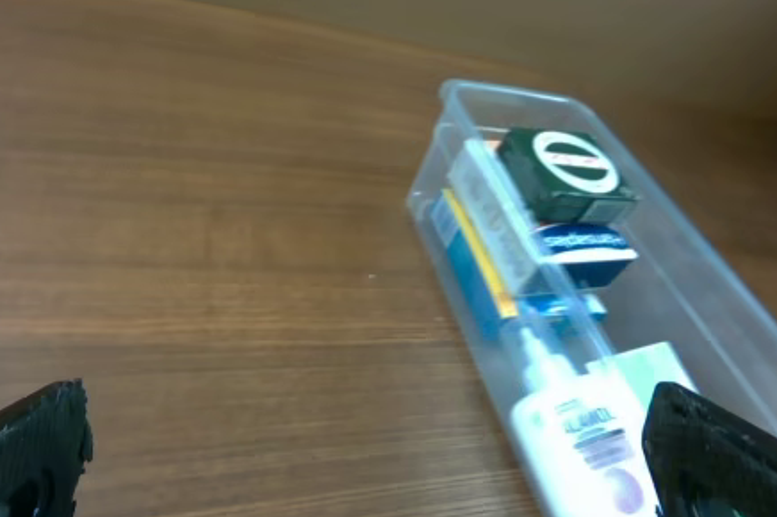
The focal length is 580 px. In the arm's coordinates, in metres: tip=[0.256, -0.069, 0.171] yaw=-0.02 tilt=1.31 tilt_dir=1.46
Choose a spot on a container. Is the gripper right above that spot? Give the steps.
Container: pixel (679, 302)
Going straight down, the gripper lands: below the image
Offset right in the image ≈ 0.234 m
Offset up in the image ≈ 0.169 m
Image right, in the arm's axes = (cos(yaw), sin(yaw)) = (cos(-0.02), sin(-0.02)) = (1.000, -0.020)
Image up, in the arm's axes = (-sin(yaw), cos(yaw)) = (0.020, 1.000)
Move = offset right × image right + offset up × image up = 0.234 × (1.000, -0.020) + 0.169 × (0.020, 1.000) = (0.237, 0.164) m
Target = tip + move = (0.256, -0.069) + (0.237, 0.164) = (0.493, 0.095) m
Distance to move = √(0.237² + 0.164²) = 0.288 m
Lined up (within 0.02 m)? 0.288 ≥ 0.02, so no
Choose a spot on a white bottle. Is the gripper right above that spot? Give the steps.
White bottle: pixel (576, 419)
Going straight down, the gripper lands: below the image
Offset right in the image ≈ 0.162 m
Offset up in the image ≈ 0.099 m
Image right, in the arm's axes = (cos(yaw), sin(yaw)) = (cos(-0.02), sin(-0.02)) = (1.000, -0.020)
Image up, in the arm's axes = (-sin(yaw), cos(yaw)) = (0.020, 1.000)
Move = offset right × image right + offset up × image up = 0.162 × (1.000, -0.020) + 0.099 × (0.020, 1.000) = (0.164, 0.096) m
Target = tip + move = (0.256, -0.069) + (0.164, 0.096) = (0.420, 0.027) m
Distance to move = √(0.164² + 0.096²) = 0.190 m
Lined up (within 0.02 m)? 0.190 ≥ 0.02, so no
